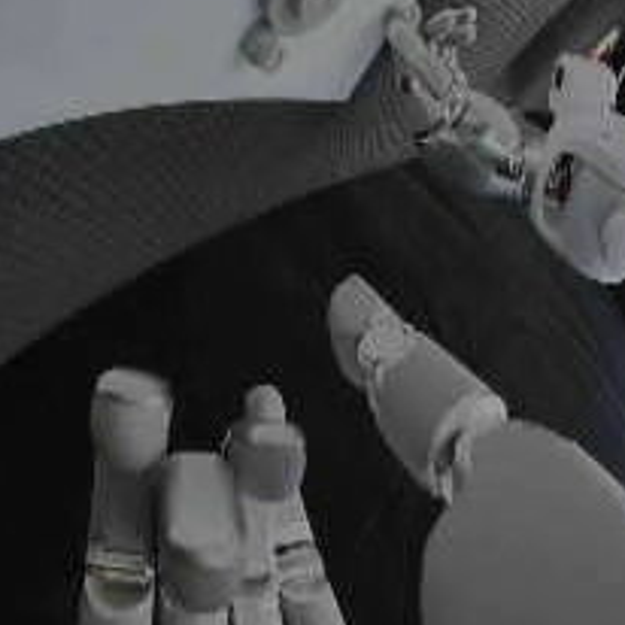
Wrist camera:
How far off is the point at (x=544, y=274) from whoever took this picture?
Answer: About 68.8 inches.
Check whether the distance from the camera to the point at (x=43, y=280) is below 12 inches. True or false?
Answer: True.
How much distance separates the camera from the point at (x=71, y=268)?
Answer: About 10.2 inches.
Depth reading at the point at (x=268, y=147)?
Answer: About 14.3 inches.
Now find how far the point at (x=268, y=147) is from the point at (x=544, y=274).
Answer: About 69.9 inches.
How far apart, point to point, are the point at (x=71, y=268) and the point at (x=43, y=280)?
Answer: About 0.8 inches.
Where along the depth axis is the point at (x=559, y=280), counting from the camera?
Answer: About 72.4 inches.
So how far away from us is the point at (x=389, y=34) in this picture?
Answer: About 12.5 inches.
